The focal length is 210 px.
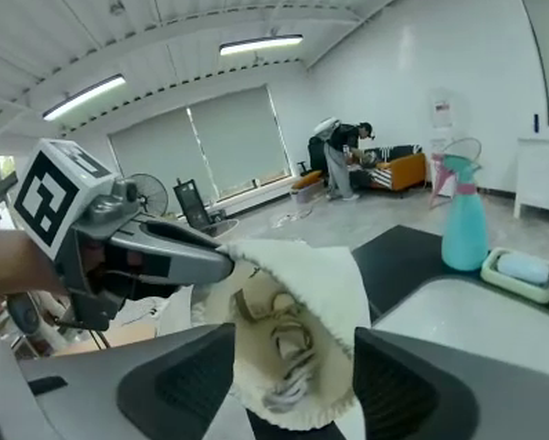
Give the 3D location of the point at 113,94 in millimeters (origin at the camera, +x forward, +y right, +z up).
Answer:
(2677, -2629, 2043)

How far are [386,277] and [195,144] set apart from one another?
175.12 inches

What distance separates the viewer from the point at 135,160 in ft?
12.432

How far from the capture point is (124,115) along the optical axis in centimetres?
341.2

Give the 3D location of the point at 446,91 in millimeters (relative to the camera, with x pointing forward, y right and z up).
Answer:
(1787, 1992, 1556)

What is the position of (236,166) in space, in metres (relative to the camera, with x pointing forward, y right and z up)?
(4.383, -0.815, 1.150)

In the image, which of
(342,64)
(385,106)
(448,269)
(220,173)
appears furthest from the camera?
(220,173)

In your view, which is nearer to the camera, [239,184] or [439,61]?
[439,61]

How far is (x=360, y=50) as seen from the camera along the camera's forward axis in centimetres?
265.6

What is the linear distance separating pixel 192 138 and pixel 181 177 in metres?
0.816

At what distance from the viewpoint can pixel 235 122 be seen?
414.7cm

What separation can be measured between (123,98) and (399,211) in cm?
466.4

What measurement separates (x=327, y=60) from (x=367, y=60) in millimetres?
1095

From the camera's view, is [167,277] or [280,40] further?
[280,40]

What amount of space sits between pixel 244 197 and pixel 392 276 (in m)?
4.222

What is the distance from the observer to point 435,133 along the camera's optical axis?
1954mm

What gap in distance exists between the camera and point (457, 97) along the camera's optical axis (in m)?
1.691

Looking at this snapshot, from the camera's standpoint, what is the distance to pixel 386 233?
0.470m

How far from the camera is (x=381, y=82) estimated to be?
260.4 centimetres

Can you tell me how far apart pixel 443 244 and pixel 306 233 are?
7.094ft

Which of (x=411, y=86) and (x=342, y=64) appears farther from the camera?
(x=342, y=64)

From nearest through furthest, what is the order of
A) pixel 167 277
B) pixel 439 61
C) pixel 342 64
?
pixel 167 277, pixel 439 61, pixel 342 64

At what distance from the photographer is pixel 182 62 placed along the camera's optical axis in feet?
8.877
